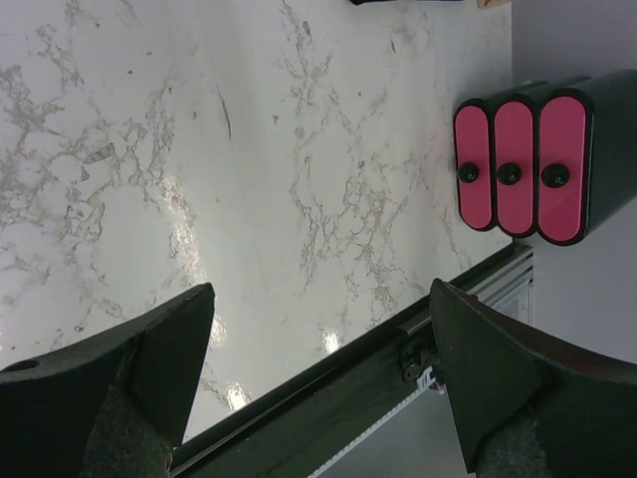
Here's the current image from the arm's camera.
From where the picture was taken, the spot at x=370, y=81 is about 46.6 cm away.
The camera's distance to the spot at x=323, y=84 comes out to 42.8 cm.
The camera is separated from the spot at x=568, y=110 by 44.3 cm.
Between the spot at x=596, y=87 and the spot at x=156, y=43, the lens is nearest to the spot at x=156, y=43.
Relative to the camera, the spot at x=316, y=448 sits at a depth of 51.7 cm.
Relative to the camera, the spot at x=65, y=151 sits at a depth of 29.9 cm.
